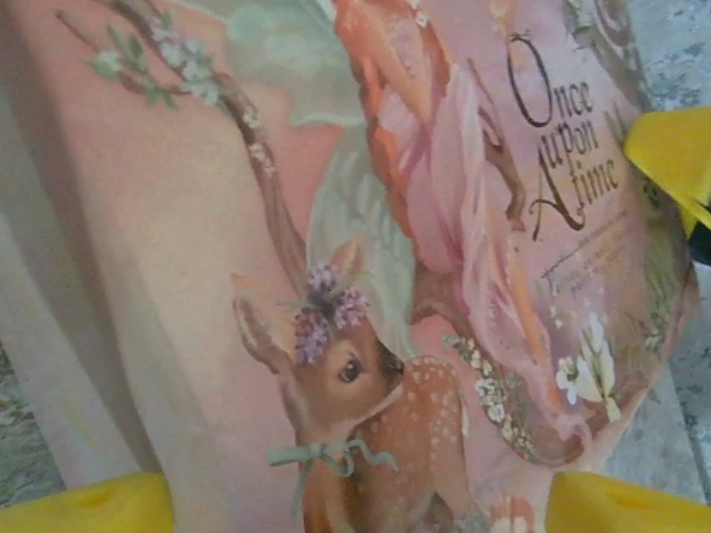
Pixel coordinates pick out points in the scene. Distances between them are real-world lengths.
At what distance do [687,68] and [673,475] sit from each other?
301mm

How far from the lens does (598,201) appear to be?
0.536 ft

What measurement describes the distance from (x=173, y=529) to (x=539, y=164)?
0.118m

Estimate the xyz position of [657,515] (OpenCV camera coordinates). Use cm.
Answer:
(4.0, 3.3, 7.2)

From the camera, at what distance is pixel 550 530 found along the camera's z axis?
3.56 inches

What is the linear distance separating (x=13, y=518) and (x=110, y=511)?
12mm

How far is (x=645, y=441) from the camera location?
382mm

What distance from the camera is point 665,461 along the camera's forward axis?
40.2 cm

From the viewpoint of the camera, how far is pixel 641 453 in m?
0.374

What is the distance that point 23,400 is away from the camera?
0.126 meters

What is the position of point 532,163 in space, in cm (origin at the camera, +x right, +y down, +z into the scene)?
(4.4, -2.6, 14.2)

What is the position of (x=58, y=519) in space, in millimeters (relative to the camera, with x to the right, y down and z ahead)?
(-39, 34, 71)

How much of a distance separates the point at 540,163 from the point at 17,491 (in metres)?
0.150

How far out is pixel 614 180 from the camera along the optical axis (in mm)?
171

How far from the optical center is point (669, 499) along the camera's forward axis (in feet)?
0.252

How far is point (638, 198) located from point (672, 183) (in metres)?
0.011

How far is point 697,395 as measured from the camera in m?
0.477
